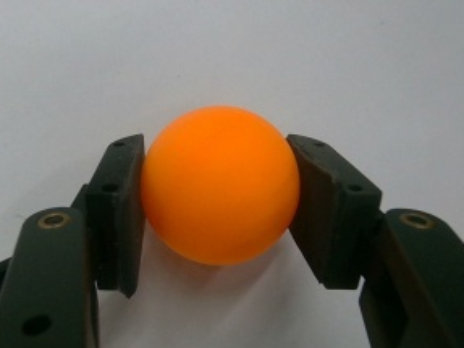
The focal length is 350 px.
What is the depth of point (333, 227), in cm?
8.0
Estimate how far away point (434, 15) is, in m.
0.168
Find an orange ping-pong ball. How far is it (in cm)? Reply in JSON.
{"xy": [219, 183], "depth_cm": 8.0}
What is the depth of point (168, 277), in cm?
10.3
